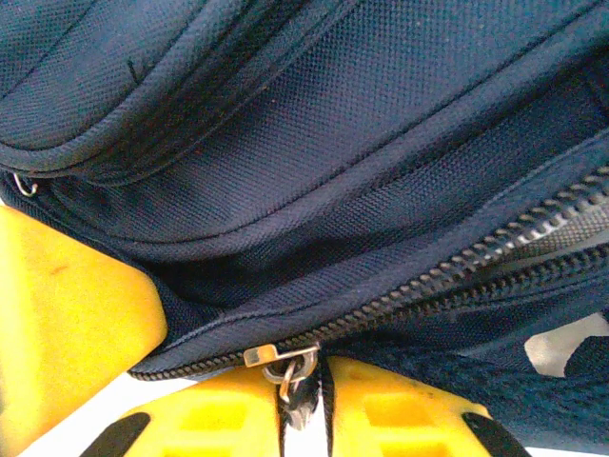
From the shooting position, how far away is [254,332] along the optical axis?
7.7 cm

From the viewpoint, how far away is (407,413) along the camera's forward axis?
6.7 cm

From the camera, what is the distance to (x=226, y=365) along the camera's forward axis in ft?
0.261

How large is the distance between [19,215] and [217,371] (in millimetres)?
48

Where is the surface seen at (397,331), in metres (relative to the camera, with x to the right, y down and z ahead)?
(0.024, 0.026, 0.097)

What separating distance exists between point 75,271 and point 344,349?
0.062 metres

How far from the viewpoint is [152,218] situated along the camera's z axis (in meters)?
0.092

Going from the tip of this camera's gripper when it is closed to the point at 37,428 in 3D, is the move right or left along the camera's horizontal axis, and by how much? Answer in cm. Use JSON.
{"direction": "left", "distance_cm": 3.6}

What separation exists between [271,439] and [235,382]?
0.017 metres

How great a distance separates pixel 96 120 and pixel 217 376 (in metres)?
0.058

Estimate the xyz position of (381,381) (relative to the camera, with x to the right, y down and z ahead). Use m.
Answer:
(0.015, 0.030, 0.075)

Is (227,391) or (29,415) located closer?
(29,415)

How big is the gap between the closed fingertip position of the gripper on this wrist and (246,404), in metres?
0.028

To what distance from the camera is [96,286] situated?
0.218 feet

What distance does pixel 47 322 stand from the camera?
5.5 cm

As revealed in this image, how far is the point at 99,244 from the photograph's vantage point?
99 mm

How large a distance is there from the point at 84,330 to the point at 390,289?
0.178 feet

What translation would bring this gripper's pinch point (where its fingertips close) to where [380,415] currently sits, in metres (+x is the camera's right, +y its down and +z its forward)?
(0.013, -0.003, -0.027)

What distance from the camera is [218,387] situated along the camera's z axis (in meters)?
0.073

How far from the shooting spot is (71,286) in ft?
0.201

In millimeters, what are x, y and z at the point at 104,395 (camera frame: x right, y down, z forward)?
(-98, 80, 181)

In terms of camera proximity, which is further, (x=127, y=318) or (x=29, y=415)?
(x=127, y=318)

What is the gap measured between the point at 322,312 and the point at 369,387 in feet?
0.056
